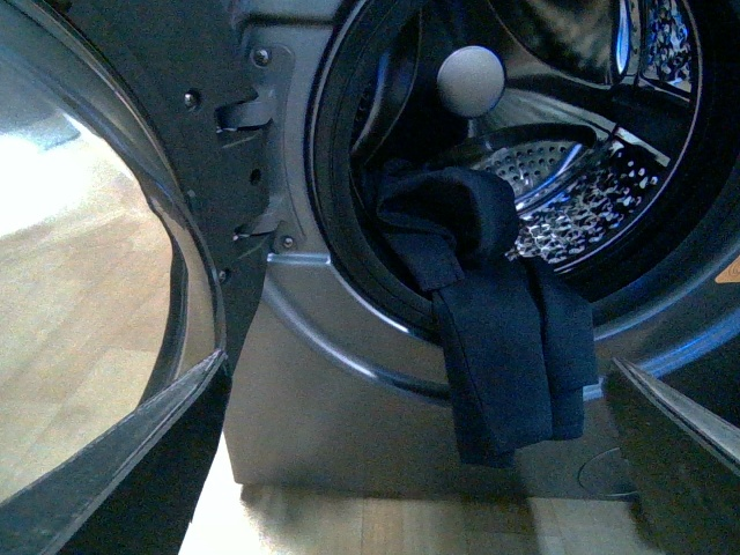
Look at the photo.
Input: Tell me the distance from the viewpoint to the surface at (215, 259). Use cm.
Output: About 31.3 centimetres
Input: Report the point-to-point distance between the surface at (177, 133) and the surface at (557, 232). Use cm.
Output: About 53.0 centimetres
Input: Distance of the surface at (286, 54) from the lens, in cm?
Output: About 31.4 centimetres
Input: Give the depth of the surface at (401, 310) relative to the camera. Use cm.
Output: About 45.2 centimetres
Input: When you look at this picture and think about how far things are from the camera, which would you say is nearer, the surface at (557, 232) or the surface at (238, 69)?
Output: The surface at (238, 69)
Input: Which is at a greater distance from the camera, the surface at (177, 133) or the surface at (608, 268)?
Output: The surface at (608, 268)
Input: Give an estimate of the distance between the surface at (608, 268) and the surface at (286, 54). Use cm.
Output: About 37.6 centimetres
